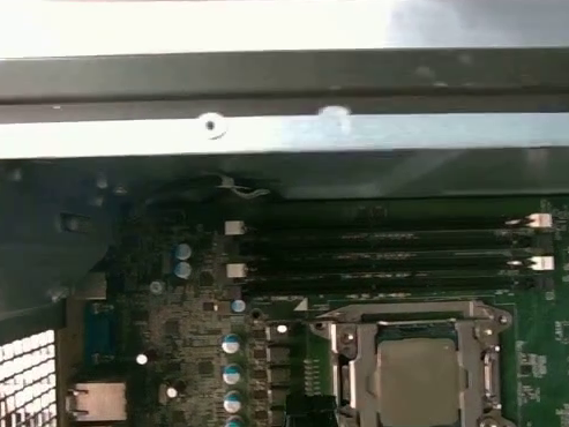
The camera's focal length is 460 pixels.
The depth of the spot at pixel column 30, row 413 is 16.8 centimetres.
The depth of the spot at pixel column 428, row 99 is 8.7 centimetres.
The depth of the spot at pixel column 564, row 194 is 23.5 centimetres.
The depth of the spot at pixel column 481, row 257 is 23.2 centimetres.
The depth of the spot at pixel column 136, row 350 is 22.5 centimetres.
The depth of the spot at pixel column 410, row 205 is 23.5 centimetres.
